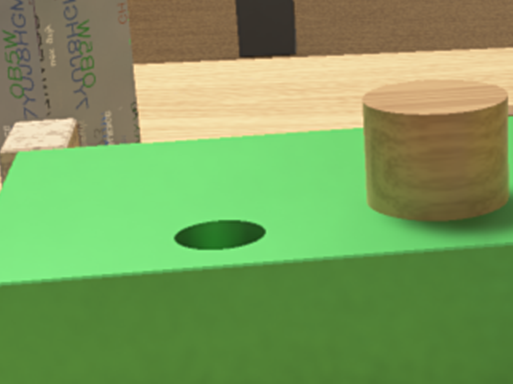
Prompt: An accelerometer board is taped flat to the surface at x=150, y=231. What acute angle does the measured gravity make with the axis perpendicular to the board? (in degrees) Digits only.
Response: 0

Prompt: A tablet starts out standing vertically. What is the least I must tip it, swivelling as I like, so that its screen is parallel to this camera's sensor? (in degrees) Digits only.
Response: 17

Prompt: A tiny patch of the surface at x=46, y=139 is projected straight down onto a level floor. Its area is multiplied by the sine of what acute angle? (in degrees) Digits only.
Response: 89

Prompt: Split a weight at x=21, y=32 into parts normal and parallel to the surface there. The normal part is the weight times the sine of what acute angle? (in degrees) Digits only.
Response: 0

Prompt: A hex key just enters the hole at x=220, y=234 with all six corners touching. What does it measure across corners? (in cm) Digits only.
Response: 2.0

